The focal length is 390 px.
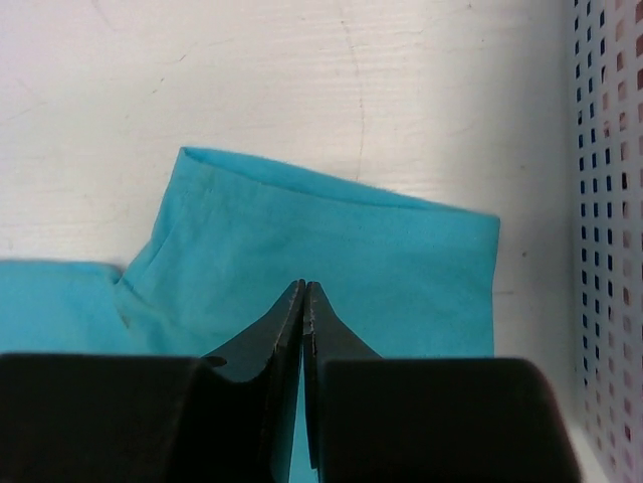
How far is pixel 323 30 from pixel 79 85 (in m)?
0.128

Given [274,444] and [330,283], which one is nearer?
[274,444]

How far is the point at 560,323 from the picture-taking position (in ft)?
0.679

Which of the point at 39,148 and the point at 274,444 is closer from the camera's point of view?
the point at 274,444

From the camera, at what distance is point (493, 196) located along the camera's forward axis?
203 millimetres

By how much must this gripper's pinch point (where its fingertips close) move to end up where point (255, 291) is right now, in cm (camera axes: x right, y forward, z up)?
(-2.8, 5.5, -0.6)

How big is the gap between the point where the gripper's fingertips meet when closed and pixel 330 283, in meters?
0.055

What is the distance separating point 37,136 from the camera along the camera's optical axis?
0.203 metres

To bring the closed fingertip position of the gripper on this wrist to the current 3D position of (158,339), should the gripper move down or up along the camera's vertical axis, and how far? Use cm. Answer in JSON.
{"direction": "down", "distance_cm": 3.2}

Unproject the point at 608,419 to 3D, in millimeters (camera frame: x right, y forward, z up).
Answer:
(121, 164, -72)

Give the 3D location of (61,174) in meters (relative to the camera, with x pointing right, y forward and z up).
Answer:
(-0.136, 0.204, 0.038)

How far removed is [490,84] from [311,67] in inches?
3.59

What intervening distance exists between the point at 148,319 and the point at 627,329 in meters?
0.214

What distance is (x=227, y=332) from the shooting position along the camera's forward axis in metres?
0.206

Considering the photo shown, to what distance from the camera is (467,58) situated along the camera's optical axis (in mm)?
197

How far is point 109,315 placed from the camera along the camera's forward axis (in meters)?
0.208

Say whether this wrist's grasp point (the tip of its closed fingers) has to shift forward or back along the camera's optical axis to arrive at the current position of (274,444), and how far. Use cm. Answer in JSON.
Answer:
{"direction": "back", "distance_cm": 8.6}

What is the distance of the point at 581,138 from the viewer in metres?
0.181

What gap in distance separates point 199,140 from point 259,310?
0.306 feet

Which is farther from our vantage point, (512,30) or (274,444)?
(512,30)

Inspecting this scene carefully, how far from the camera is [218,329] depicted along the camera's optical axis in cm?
20.6

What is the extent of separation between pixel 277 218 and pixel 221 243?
0.032 m

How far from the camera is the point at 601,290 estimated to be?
165mm

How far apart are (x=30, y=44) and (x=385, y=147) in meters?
0.189

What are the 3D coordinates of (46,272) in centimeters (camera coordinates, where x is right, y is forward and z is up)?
(-14.6, 20.7, -1.3)
